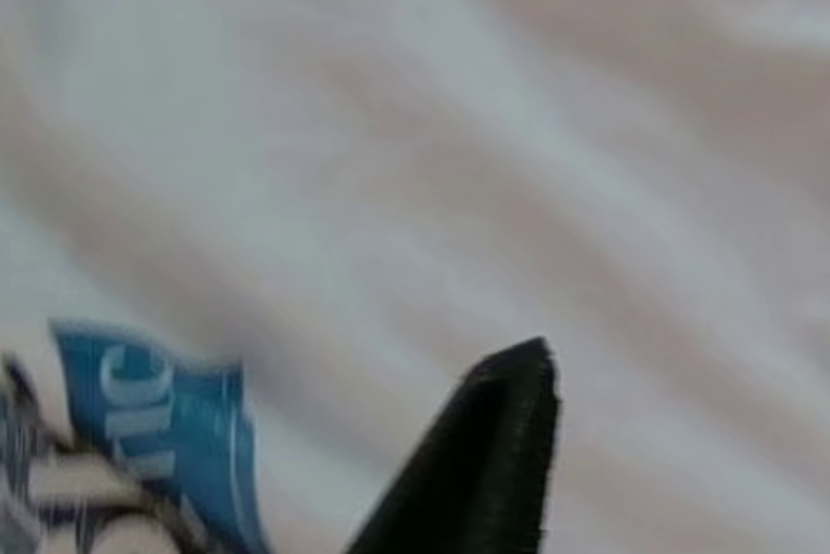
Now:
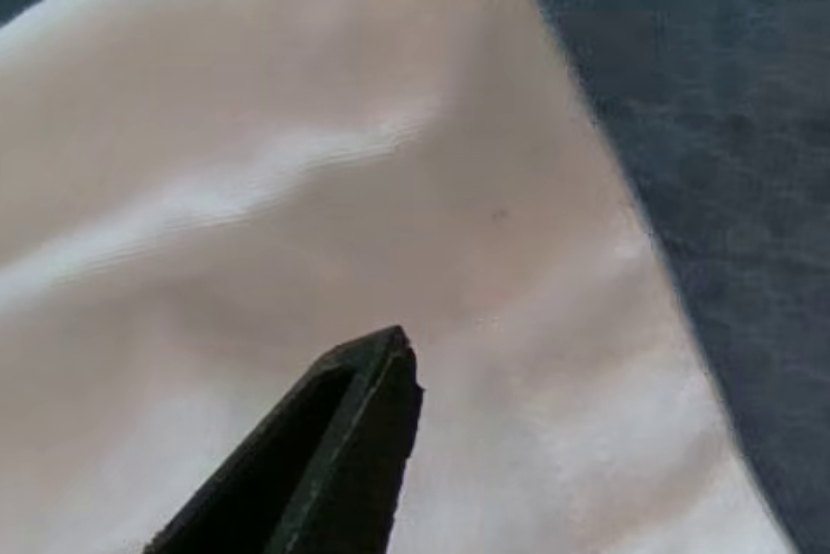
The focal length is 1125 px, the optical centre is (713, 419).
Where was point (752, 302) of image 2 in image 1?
out of view
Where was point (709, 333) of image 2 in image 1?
out of view
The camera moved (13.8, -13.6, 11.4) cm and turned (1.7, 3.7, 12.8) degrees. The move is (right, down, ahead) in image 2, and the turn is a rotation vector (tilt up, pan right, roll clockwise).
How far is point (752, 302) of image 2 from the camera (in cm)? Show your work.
Same point in image 1: out of view, so can't triangulate
Estimated depth ≈ 17.1 cm
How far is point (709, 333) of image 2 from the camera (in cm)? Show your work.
Same point in image 1: out of view, so can't triangulate
Estimated depth ≈ 17.1 cm
